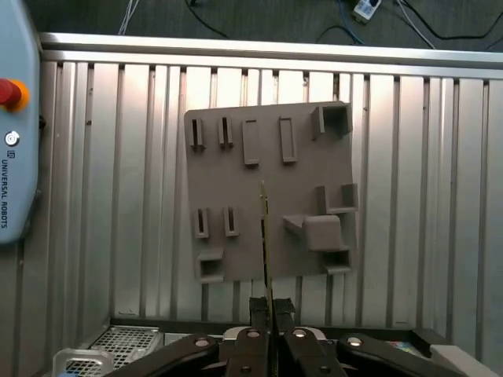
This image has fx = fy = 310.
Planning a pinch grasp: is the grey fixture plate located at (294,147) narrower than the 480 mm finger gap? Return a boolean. true
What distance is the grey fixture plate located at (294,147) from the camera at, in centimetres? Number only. 38.1
